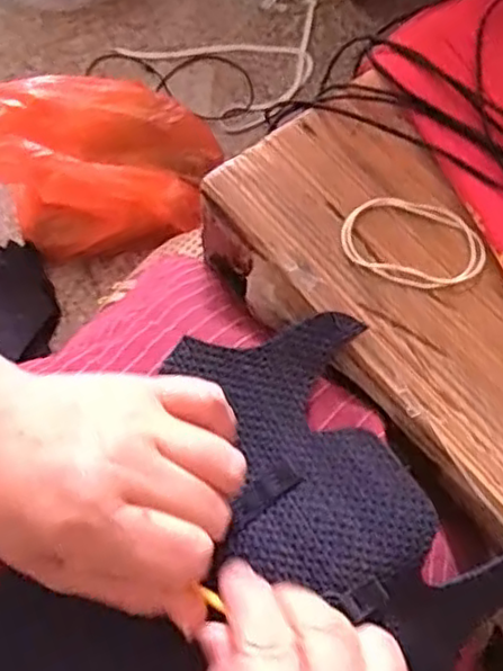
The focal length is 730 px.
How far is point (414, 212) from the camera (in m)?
0.368
